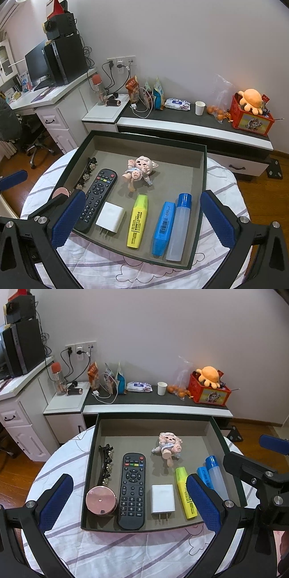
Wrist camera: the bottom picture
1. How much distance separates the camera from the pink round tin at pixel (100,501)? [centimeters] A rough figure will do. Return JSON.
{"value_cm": 17}
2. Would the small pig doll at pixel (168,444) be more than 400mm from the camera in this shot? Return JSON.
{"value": false}
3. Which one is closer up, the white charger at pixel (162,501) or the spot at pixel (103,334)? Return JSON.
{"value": "white charger at pixel (162,501)"}
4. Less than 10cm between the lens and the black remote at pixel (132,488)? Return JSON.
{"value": false}
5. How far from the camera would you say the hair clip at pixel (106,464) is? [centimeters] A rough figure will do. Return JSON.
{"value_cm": 25}
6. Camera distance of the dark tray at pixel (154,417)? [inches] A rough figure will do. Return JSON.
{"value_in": 12}
